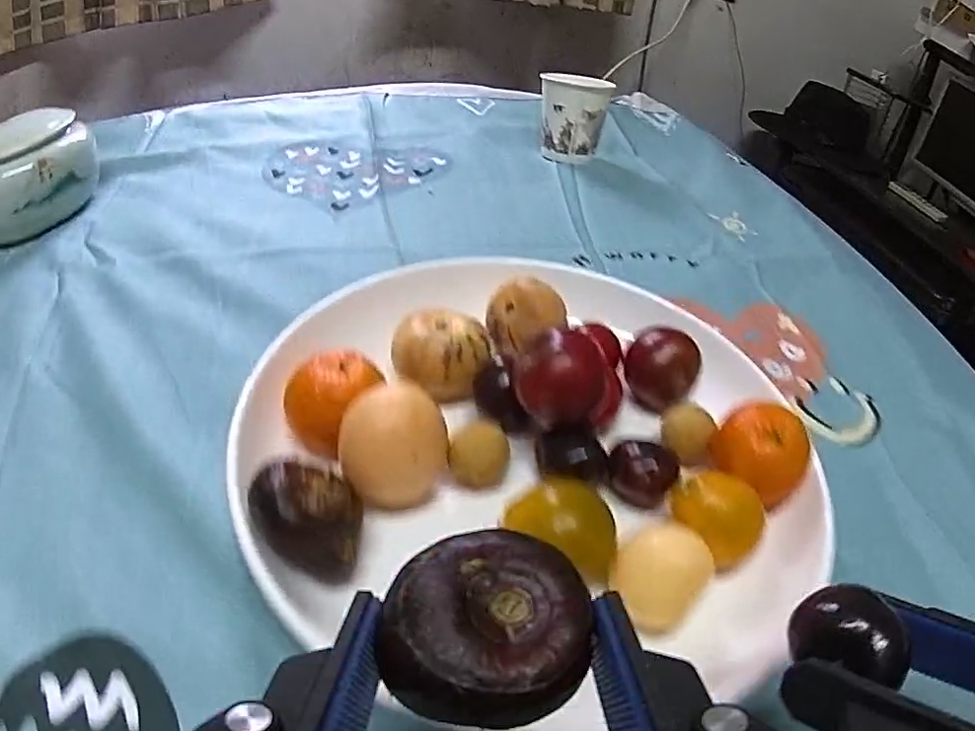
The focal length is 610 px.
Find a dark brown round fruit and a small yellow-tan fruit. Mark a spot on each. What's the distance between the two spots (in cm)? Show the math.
Dark brown round fruit: at (487, 619), depth ≈ 10.7 cm
Small yellow-tan fruit: at (394, 427), depth ≈ 22.0 cm
Gap across the image ≈ 5.1 cm
Depth gap = 22.0 - 10.7 = 11.3 cm
Distance = √(gap across the image² + depth gap²) = √(5.1² + 11.3²) = 12.4 cm
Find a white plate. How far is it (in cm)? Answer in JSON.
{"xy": [733, 632], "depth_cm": 21.5}
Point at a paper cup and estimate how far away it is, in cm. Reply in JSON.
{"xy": [574, 103], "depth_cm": 49.0}
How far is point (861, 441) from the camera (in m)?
0.314
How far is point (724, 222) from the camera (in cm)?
47.4
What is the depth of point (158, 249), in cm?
36.5
